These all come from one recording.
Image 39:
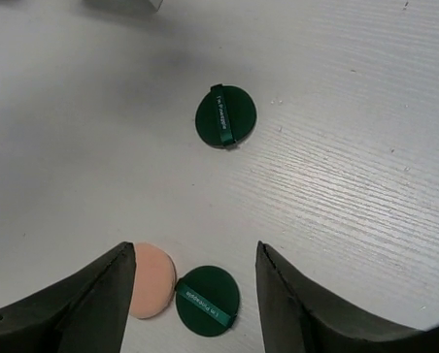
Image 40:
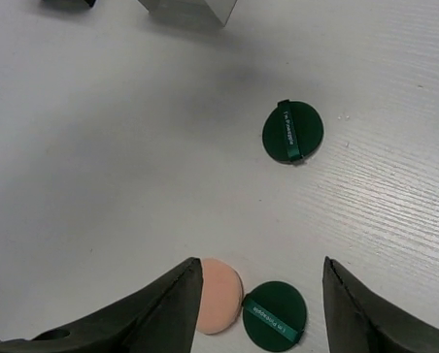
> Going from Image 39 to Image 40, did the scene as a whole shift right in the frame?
Yes.
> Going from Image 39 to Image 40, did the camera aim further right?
No.
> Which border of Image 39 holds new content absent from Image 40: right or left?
Right.
